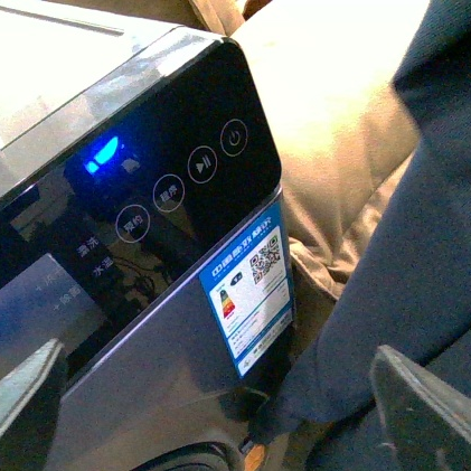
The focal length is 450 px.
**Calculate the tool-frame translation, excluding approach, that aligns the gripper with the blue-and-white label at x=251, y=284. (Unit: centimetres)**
The gripper should go 4.1 cm right and 8.3 cm down.

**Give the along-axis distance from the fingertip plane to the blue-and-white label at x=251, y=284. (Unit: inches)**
The blue-and-white label at x=251, y=284: 6.6 in.

